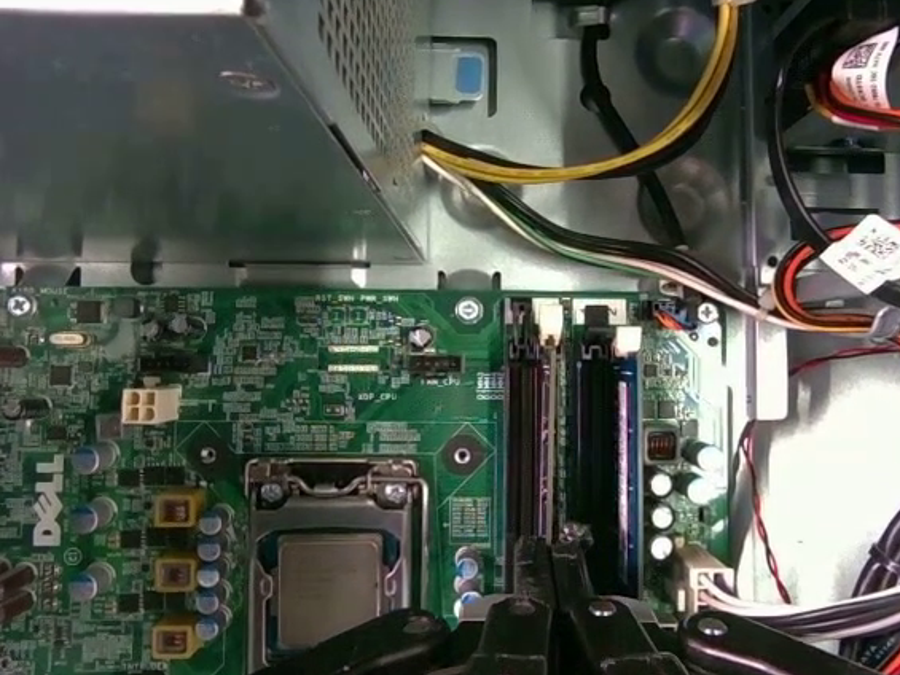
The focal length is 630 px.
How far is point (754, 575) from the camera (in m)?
0.200
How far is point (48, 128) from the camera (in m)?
0.076
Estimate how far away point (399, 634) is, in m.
0.092
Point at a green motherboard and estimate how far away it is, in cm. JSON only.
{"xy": [320, 360], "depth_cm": 18.9}
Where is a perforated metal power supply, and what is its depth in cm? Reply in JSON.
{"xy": [161, 137], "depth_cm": 7.9}
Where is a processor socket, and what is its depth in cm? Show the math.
Position in the image: (327, 581)
Edges: (277, 592), (381, 590)
Span in pixels = sqrt((381 - 277)^2 + (592 - 590)^2) = 104 px
Real span: about 2.9 cm
Distance from the camera = focal length * real span / span in pixels = 630 * 2.9 / 104 = 17.6 cm
